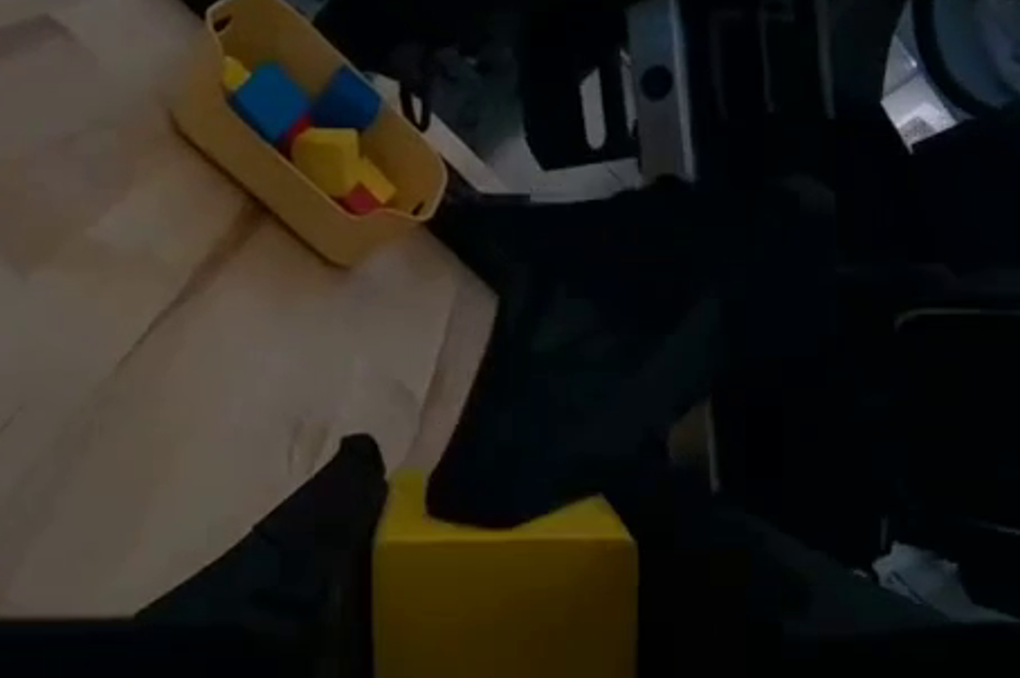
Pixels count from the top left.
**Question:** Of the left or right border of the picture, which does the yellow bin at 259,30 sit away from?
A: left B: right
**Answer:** B

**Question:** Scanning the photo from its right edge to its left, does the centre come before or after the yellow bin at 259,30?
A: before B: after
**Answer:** A

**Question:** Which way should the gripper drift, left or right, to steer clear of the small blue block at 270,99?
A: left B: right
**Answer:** B

